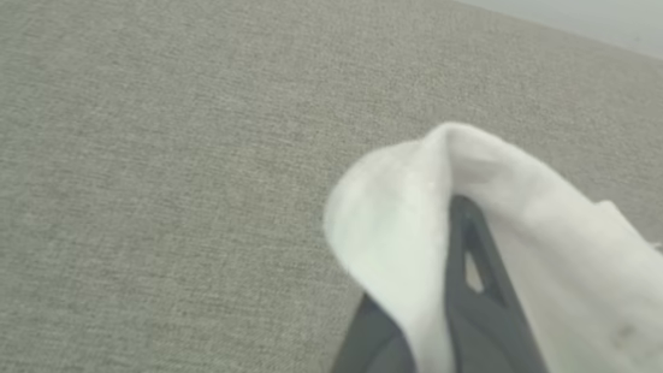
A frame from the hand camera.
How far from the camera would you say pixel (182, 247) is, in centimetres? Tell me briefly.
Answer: Estimated at 20.8 cm.
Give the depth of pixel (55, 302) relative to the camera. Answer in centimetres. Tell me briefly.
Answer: That's 18.9 cm.
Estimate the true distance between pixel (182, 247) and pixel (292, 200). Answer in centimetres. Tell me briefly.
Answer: Around 4.3 cm, point to point.
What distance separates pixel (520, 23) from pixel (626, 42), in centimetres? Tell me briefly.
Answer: My estimate is 24.8 cm.
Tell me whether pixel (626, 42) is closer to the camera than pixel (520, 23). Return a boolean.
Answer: false
